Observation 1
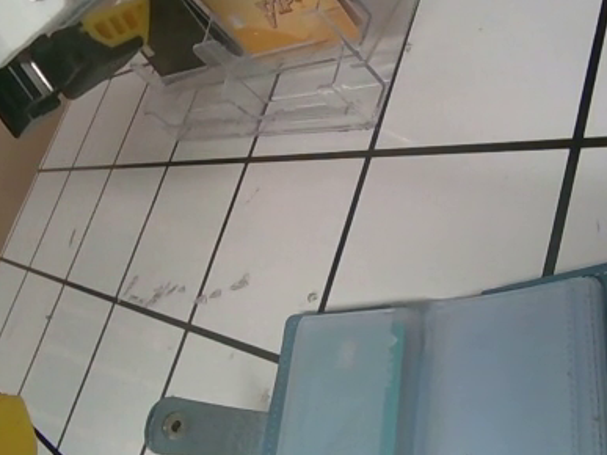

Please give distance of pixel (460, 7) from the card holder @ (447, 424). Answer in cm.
18.2 cm
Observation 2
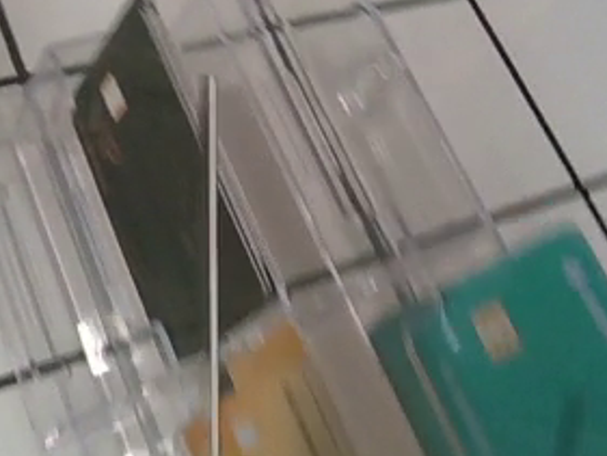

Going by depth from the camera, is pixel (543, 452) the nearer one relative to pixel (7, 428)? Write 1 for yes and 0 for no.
1
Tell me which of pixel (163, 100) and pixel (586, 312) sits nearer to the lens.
pixel (586, 312)
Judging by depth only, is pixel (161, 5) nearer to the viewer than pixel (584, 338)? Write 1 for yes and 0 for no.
0
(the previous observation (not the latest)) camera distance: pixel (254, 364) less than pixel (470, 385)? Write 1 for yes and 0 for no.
0
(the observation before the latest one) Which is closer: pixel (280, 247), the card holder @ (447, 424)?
the card holder @ (447, 424)
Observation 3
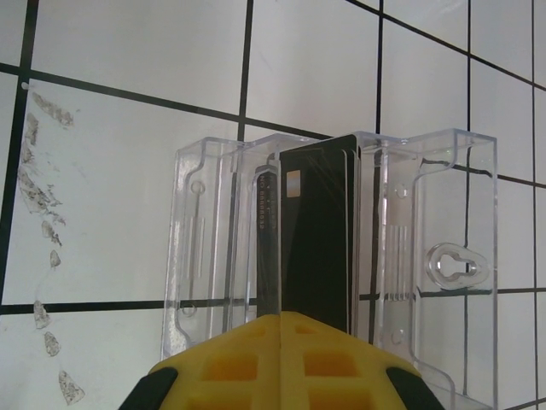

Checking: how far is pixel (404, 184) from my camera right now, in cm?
24.2 cm
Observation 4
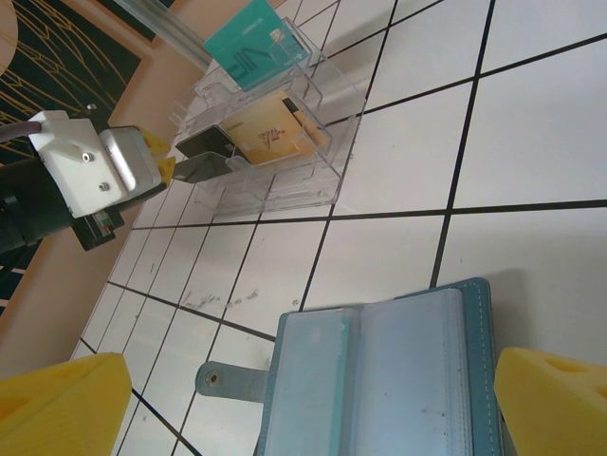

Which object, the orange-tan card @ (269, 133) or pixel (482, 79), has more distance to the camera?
the orange-tan card @ (269, 133)
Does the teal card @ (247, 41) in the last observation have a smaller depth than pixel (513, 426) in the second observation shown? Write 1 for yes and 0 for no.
0
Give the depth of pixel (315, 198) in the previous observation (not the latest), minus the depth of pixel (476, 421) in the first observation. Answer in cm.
-4.9 cm
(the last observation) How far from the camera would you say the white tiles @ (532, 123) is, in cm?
20.6 cm
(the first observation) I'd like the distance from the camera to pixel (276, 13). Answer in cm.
28.7 cm
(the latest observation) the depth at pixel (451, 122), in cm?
24.8 cm
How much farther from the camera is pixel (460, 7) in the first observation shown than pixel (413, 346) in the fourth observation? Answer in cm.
9.0 cm
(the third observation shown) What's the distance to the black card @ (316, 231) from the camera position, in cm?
13.2 cm
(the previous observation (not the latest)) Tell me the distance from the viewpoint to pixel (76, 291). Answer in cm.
14.7 cm
